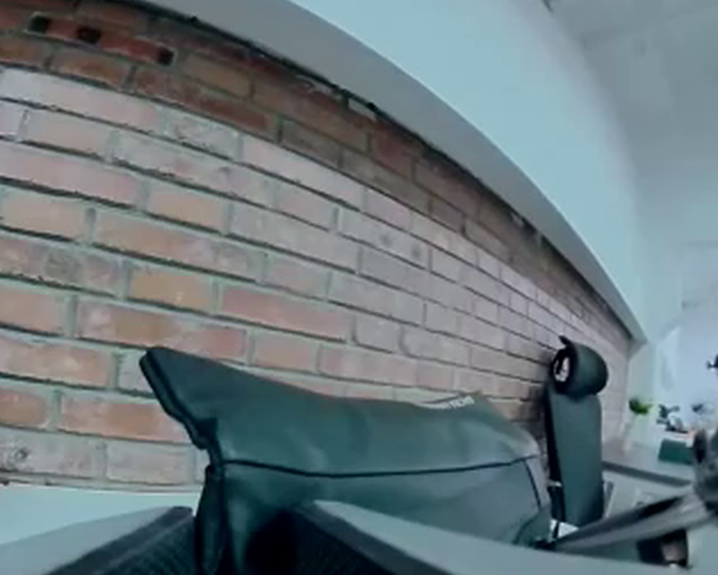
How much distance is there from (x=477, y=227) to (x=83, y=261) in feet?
2.743

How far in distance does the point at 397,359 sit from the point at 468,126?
0.455 metres

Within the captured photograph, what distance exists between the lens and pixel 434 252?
0.753 m

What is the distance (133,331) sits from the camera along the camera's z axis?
351 millimetres

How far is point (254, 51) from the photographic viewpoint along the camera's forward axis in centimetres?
52.2

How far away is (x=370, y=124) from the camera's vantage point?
67.3 centimetres

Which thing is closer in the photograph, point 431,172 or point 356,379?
point 356,379

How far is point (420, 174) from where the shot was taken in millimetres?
754

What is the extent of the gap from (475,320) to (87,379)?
0.791m

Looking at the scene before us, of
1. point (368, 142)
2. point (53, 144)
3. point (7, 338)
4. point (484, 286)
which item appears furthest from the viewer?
point (484, 286)

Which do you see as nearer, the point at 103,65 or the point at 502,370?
the point at 103,65

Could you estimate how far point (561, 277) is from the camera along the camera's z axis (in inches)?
50.13

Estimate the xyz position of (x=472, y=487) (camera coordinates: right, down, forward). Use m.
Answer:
(0.064, 0.099, 0.165)

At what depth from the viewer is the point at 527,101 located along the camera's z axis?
71.5cm

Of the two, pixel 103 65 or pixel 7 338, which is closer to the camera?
pixel 7 338

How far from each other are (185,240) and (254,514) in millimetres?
404

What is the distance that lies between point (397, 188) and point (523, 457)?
22.46 inches

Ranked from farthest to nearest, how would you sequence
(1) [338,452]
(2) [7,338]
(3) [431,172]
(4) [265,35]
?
(3) [431,172] > (4) [265,35] > (2) [7,338] > (1) [338,452]

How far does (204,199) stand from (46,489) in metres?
0.432

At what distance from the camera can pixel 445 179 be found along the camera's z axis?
81.5cm

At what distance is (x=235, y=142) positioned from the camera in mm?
480

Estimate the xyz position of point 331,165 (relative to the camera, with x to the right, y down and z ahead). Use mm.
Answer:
(-40, -210, 595)

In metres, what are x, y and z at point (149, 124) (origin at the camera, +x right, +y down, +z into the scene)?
(-0.266, -0.236, 0.396)
